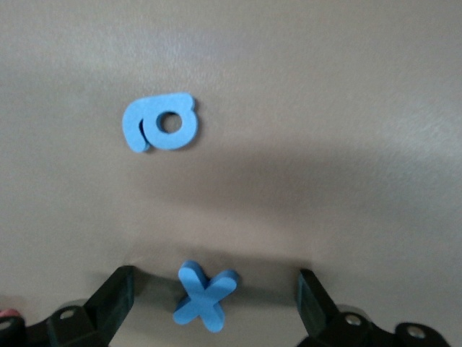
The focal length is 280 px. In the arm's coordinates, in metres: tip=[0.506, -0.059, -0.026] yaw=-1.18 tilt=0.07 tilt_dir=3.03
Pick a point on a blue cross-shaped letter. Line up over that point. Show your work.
Blue cross-shaped letter: pixel (206, 293)
Where the gripper would land: (215, 282)
Offset right in the picture ≈ -0.003 m
Offset up in the picture ≈ 0.010 m (measured in the arm's xy plane; from this camera angle, the point appears below the landing spot)
Picture right, in the arm's axes = (cos(yaw), sin(yaw)) = (cos(-1.18), sin(-1.18)) = (0.381, -0.925)
Picture up, in the arm's axes = (-sin(yaw), cos(yaw)) = (0.925, 0.381)
Move = offset right · picture right + offset up · picture up = -0.003 · (0.381, -0.925) + 0.010 · (0.925, 0.381) = (0.008, 0.007) m
New position = tip + move = (0.506, -0.059) + (0.008, 0.007) = (0.514, -0.052) m
Length of the move = √(0.008² + 0.007²) = 0.011 m
Lined up to begin with (within 0.02 m)? 0.011 < 0.02, so yes
